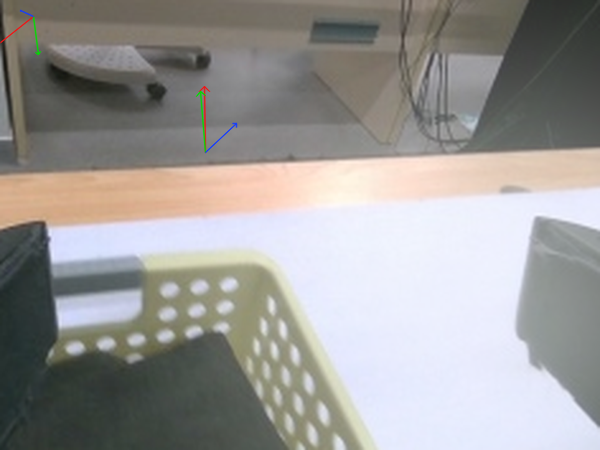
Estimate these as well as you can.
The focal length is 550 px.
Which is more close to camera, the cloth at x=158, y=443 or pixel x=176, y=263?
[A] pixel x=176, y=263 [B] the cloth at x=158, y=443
B
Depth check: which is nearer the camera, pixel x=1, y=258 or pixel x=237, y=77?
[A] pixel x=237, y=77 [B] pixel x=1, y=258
B
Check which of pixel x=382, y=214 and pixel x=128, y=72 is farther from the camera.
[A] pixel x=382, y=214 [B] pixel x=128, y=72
B
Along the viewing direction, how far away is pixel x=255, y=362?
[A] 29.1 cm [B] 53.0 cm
A
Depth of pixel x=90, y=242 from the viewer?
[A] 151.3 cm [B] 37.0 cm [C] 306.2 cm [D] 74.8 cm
B
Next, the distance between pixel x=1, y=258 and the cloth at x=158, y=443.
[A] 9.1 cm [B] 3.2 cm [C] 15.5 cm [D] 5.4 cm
C
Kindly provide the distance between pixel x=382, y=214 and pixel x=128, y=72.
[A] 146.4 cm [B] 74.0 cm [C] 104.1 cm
A
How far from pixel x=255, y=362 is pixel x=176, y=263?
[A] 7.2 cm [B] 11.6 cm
A
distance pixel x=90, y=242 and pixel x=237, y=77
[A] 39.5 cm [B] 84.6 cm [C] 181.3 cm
C
